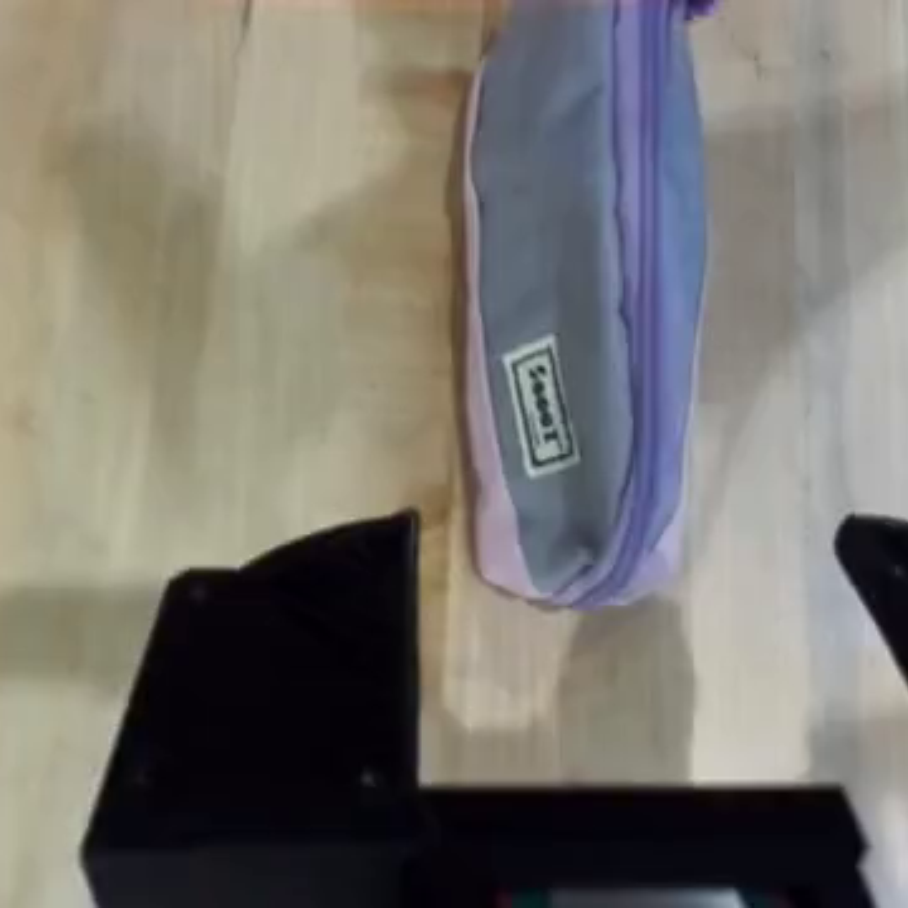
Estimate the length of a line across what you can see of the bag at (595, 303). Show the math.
Real span ≈ 7.6 cm
Edges: (467, 303), (699, 303)
Apparent span = 699 - 467 = 232 px
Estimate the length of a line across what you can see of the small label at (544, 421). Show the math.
Real span ≈ 4.0 cm
Edges: (528, 343), (554, 471)
Apparent span = √((554 - 528)² + (471 - 343)²) = 131 px
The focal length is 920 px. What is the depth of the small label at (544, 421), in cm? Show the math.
Distance = focal length · real span / apparent span = 920 · 4.0 / 131 = 28.1 cm
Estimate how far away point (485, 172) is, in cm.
30.3
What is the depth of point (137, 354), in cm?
31.4
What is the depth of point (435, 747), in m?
0.309
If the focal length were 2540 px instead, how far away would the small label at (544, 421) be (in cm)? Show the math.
Distance = focal length · real span / apparent span = 2540 · 4.0 / 131 = 77.6 cm
